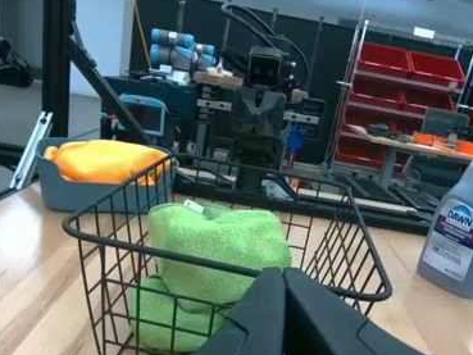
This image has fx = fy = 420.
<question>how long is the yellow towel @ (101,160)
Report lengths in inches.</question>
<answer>5.7 inches</answer>
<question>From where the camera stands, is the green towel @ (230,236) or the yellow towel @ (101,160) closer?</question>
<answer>the green towel</answer>
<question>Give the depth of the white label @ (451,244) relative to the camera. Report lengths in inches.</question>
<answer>21.2 inches</answer>
